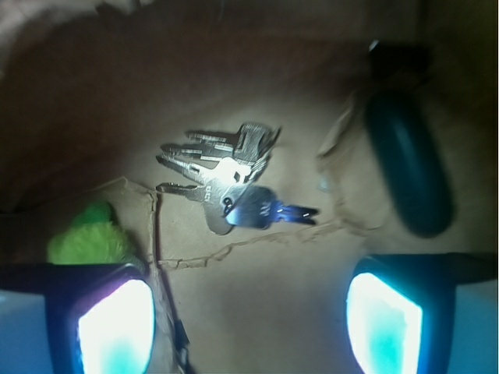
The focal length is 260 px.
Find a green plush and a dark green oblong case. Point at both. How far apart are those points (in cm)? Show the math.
Green plush: pixel (89, 234), depth: about 12.3 cm
Dark green oblong case: pixel (409, 164), depth: about 11.5 cm
Gap across the image: about 15.6 cm
Depth gap = 12.3 - 11.5 = 0.8 cm
Total distance = sqrt(gap across the image^2 + depth gap^2) = sqrt(15.6^2 + 0.8^2) = 15.6 cm
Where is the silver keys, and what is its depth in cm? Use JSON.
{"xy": [227, 174], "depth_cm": 14.8}
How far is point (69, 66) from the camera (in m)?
0.103
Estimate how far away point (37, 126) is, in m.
0.122
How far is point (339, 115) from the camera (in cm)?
13.9
